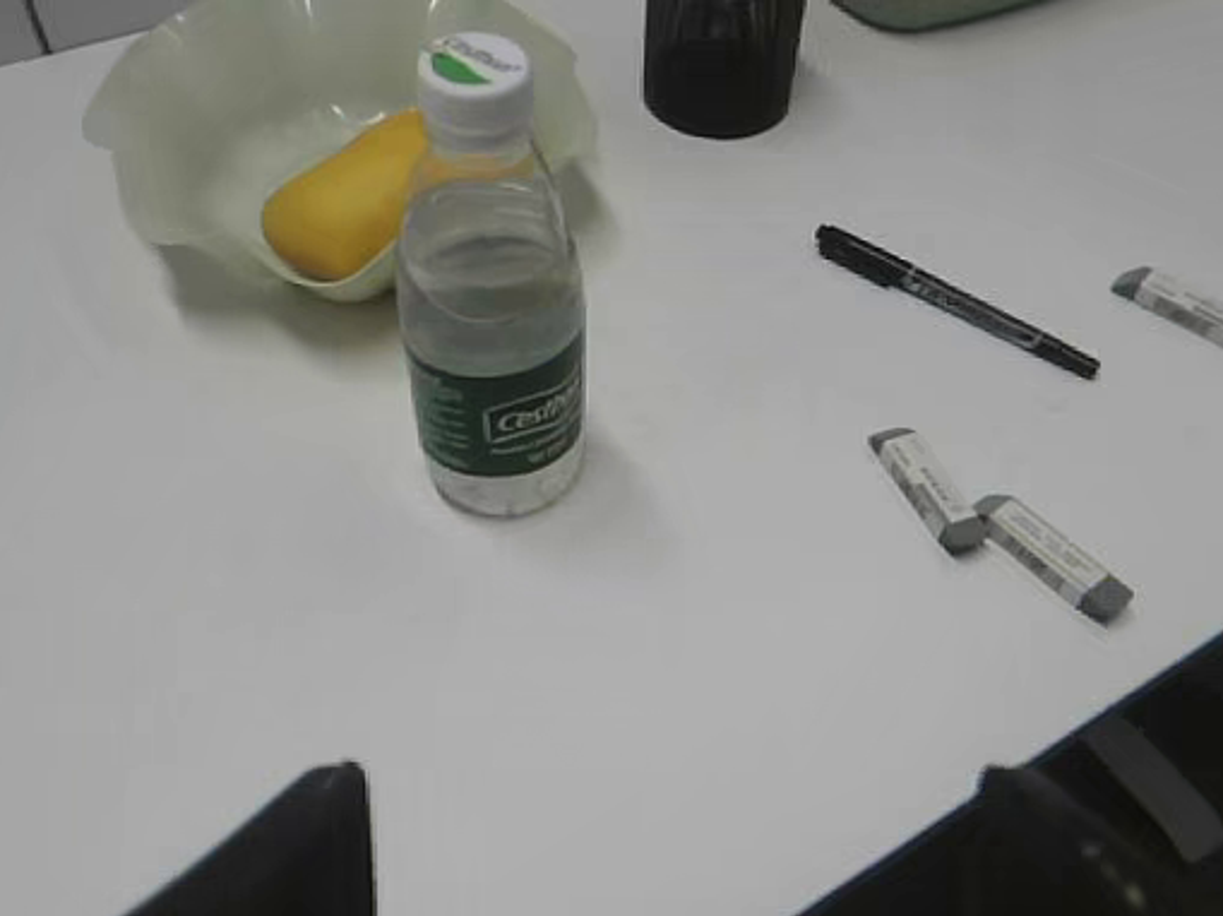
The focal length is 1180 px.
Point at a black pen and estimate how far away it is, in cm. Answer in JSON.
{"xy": [849, 251], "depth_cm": 53.6}
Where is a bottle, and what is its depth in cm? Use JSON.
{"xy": [491, 306], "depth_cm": 36.1}
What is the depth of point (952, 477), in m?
0.462
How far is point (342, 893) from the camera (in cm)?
10.9
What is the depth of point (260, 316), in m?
0.500
